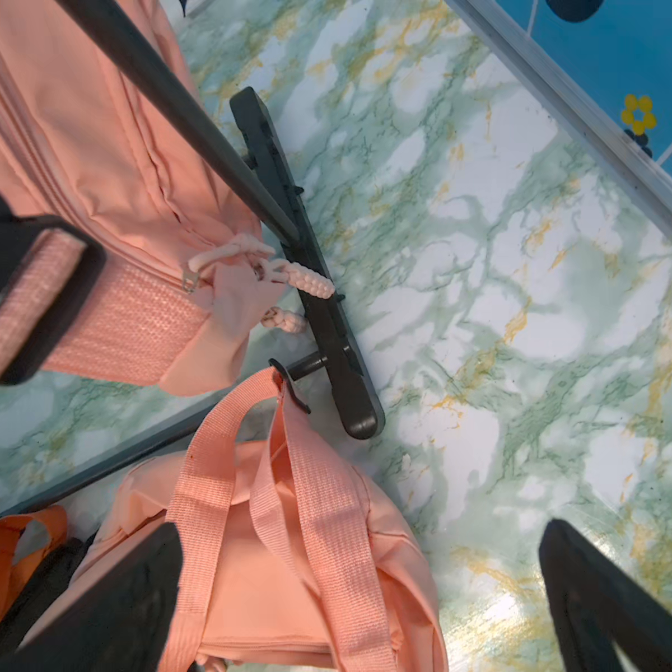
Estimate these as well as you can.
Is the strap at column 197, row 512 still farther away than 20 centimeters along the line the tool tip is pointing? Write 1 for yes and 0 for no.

0

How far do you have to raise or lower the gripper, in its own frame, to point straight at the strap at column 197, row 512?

In the gripper's own frame, the vertical correction needed to align with the strap at column 197, row 512 is 5.0 inches down.

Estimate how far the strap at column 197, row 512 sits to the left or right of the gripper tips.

The sideways correction needed to align the end effector with the strap at column 197, row 512 is 4.1 inches to the left.

